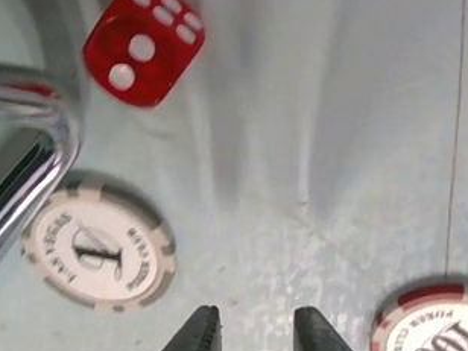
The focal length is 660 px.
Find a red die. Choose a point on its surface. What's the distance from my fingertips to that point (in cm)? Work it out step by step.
Where the fingertips would meet: pixel (254, 318), depth ≈ 14.9 cm
Red die: pixel (142, 44), depth ≈ 11.5 cm
Forward = object depth − fingertip depth = 11.5 − 14.9 = -3.4 cm
Right of the fingertips ≈ -2.0 cm
Down from the fingertips ≈ -5.2 cm
Total distance = √(forward² + right² + down²) = √((-3.4)² + (-2.0)² + (-5.2)²) = 6.5 cm
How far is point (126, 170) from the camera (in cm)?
15.3
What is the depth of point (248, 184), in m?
0.15
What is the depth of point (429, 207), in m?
0.15
